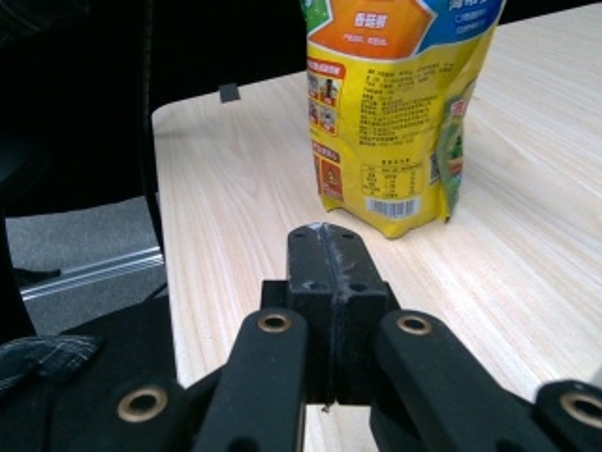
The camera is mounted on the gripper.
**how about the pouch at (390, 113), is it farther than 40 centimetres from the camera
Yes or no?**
No.

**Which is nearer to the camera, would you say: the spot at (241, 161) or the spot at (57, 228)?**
The spot at (241, 161).

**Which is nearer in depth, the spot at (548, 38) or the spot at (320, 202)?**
The spot at (320, 202).

